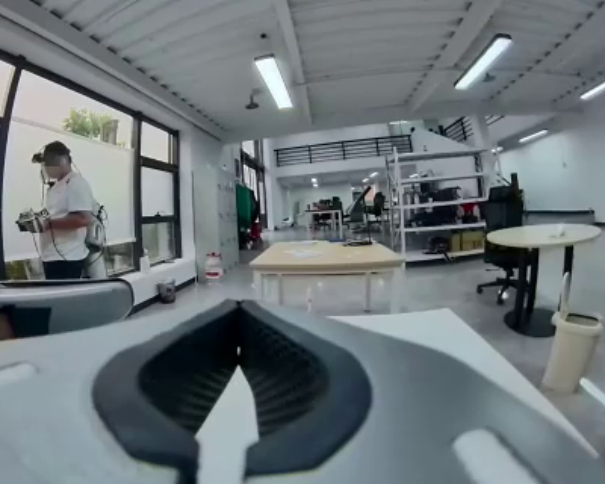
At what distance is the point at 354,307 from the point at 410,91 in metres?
3.43

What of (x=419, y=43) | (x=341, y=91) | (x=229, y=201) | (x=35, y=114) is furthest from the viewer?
(x=229, y=201)

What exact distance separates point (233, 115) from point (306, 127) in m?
1.40

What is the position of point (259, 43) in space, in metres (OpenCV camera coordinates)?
(-0.336, -2.007, 1.744)

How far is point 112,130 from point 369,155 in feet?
15.49

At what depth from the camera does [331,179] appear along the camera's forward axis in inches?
201.41

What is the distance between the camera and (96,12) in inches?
28.65

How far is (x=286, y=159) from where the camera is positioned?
4.87 m

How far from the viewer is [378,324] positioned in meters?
0.69

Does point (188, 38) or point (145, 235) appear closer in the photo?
point (188, 38)

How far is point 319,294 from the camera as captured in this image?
2938 mm

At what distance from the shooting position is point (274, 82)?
80.15 inches

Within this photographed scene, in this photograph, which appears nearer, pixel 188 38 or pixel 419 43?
pixel 188 38

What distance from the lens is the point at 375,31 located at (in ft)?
5.79

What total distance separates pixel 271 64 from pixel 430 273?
3432 millimetres

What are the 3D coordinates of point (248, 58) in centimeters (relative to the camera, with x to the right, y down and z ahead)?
(-50.4, -202.6, 196.1)

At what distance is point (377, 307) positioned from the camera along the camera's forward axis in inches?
98.05

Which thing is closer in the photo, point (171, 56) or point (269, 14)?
point (269, 14)

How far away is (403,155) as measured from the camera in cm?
358.0

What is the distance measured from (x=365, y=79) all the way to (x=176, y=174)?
326.5cm

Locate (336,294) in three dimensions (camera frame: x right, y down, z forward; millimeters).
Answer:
(423, 643, 2939)

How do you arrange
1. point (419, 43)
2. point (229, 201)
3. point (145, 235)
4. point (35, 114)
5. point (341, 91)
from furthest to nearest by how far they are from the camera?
point (229, 201), point (341, 91), point (145, 235), point (419, 43), point (35, 114)

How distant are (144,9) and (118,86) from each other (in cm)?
101.0
